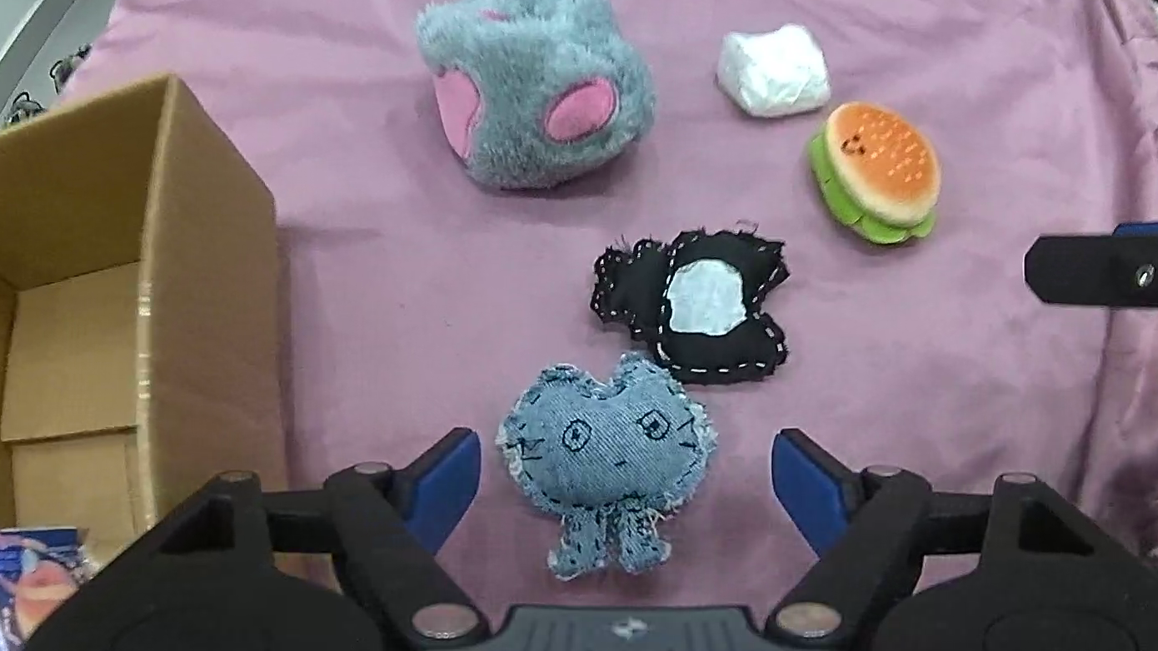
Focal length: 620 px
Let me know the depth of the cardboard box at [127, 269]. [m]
0.193 m
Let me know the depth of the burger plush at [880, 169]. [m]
0.220 m
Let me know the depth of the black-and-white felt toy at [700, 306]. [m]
0.207 m
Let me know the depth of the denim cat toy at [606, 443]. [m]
0.182 m
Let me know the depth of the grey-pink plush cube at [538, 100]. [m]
0.193 m
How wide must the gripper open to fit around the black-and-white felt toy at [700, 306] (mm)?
58 mm
